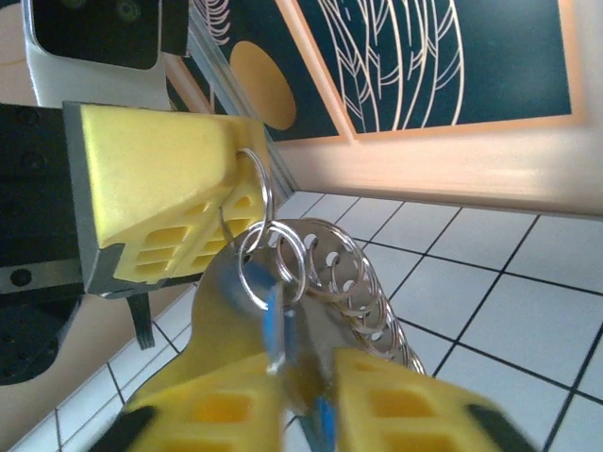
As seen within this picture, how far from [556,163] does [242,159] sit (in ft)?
1.477

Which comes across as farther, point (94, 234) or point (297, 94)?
point (297, 94)

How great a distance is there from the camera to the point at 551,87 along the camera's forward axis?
37.2 cm

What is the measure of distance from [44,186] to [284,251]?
8.7 centimetres

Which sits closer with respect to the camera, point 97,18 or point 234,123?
point 234,123

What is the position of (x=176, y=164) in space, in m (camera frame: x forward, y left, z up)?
(0.082, 0.027, 0.013)

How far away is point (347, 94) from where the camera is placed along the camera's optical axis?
574 mm

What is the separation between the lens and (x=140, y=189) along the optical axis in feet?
0.270

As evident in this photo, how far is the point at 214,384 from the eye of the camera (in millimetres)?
71

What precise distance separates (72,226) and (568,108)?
441mm

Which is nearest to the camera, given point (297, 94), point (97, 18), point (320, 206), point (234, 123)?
point (234, 123)

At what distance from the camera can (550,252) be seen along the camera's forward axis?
1.293 ft

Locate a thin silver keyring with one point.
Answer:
[259, 185]

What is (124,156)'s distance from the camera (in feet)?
0.271

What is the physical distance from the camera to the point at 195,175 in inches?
3.19

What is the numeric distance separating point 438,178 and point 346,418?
1.780ft

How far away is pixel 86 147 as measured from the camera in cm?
8.4

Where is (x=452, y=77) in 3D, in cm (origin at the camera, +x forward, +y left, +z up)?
(43.7, -17.7, 17.4)
